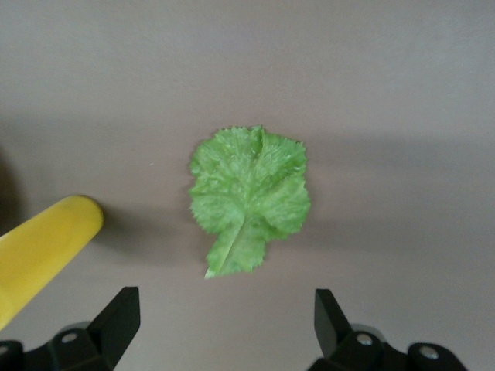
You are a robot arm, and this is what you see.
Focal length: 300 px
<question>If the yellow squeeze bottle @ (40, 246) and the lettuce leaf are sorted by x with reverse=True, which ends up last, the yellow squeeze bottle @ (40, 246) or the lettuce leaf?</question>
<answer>the yellow squeeze bottle</answer>
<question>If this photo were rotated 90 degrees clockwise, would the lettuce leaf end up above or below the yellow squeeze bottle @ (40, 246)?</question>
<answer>below</answer>
